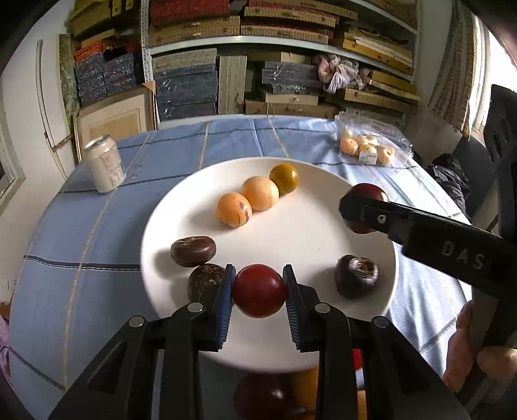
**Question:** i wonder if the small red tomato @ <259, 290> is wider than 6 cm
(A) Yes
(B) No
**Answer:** B

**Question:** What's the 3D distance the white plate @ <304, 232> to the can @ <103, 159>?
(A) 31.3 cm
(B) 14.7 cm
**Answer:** A

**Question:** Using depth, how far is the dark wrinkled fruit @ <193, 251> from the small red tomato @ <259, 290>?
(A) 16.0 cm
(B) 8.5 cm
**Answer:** B

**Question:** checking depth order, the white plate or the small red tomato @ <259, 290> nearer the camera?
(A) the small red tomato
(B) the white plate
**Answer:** A

